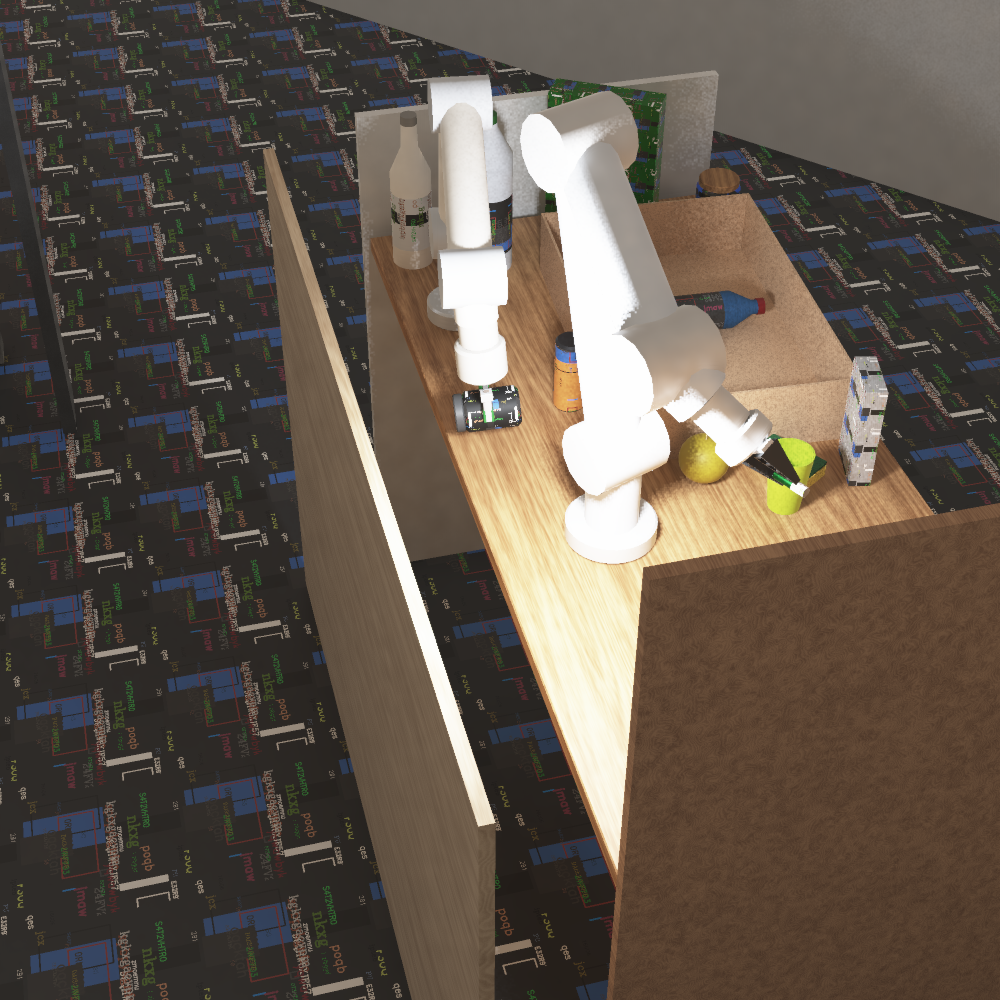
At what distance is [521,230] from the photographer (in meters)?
3.20

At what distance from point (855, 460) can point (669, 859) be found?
0.86 metres

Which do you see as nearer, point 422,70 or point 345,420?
point 345,420

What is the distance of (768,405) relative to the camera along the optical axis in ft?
8.61

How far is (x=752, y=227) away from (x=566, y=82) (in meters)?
0.44

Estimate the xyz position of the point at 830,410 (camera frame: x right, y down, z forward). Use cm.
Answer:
(53.8, -14.6, 265.6)

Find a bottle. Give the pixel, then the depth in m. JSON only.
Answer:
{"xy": [410, 199], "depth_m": 2.989}

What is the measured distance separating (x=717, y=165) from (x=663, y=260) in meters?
2.21

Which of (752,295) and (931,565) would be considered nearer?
(931,565)

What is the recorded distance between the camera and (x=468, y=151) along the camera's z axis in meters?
2.56

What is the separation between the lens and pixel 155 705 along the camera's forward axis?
3.43 m

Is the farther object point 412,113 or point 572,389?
point 412,113

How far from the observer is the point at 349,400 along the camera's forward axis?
2.42 m

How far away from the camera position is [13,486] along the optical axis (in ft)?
13.03

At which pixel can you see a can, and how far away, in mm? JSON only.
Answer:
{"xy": [566, 375], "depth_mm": 2698}

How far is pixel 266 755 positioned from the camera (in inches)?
131.08

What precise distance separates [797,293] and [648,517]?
0.61 meters

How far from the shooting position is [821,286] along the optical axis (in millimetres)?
4664

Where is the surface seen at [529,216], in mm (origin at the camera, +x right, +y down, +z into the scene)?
(59, -566, 3260)
